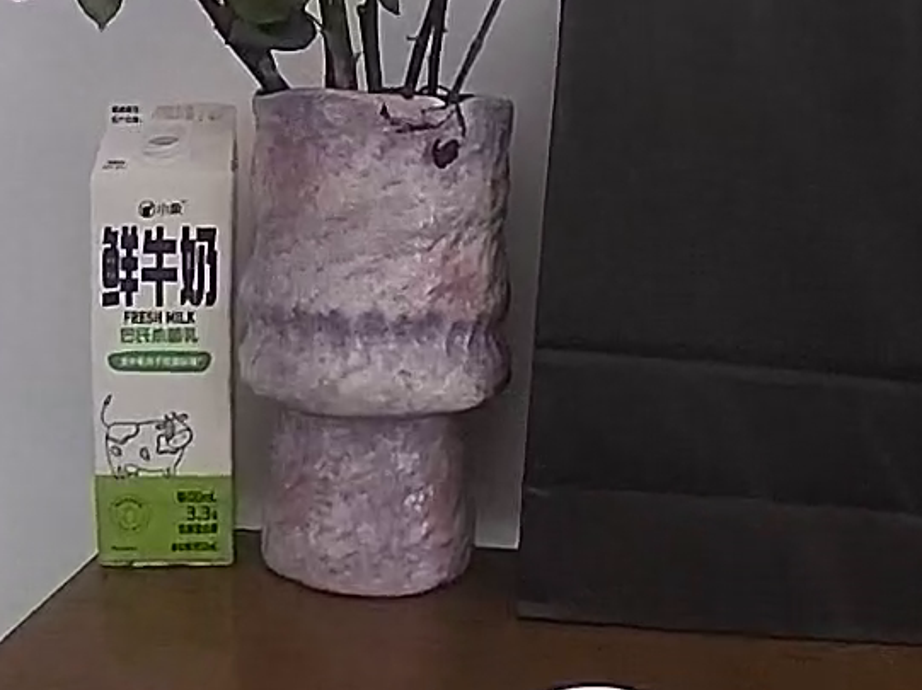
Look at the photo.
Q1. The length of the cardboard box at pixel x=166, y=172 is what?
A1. It's about 234 millimeters long.

